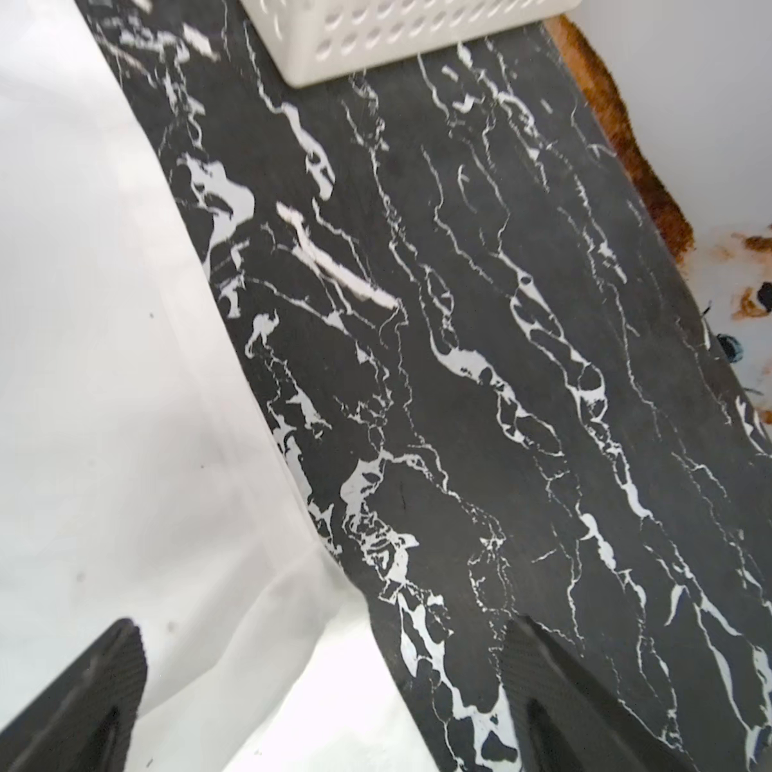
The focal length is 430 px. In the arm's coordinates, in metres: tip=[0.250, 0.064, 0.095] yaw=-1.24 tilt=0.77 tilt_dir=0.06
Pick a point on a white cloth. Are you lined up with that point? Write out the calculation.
White cloth: at (7, 470)
Spot straight below the gripper: (276, 584)
Error right in the image ≈ -0.100 m
Error up in the image ≈ 0.039 m
Image right, in the arm's axes = (cos(yaw), sin(yaw)) = (cos(-1.24), sin(-1.24)) = (0.325, -0.946)
Image up, in the arm's axes = (-sin(yaw), cos(yaw)) = (0.946, 0.325)
Move = error right * image right + error up * image up = -0.100 * (0.325, -0.946) + 0.039 * (0.946, 0.325) = (0.004, 0.107) m
Goal = tip + move = (0.250, 0.064) + (0.004, 0.107) = (0.254, 0.171) m
Distance to move = sqrt(0.004^2 + 0.107^2) = 0.107 m
Lined up (within 0.02 m)? 0.107 >= 0.02, so no
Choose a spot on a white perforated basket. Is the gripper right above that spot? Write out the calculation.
White perforated basket: at (325, 38)
Spot straight below the gripper: (276, 584)
Error right in the image ≈ 0.010 m
Error up in the image ≈ 0.225 m
Image right, in the arm's axes = (cos(yaw), sin(yaw)) = (cos(-1.24), sin(-1.24)) = (0.325, -0.946)
Image up, in the arm's axes = (-sin(yaw), cos(yaw)) = (0.946, 0.325)
Move = error right * image right + error up * image up = 0.010 * (0.325, -0.946) + 0.225 * (0.946, 0.325) = (0.216, 0.064) m
Goal = tip + move = (0.250, 0.064) + (0.216, 0.064) = (0.466, 0.128) m
Distance to move = sqrt(0.216^2 + 0.064^2) = 0.225 m
Lined up (within 0.02 m)? 0.225 >= 0.02, so no
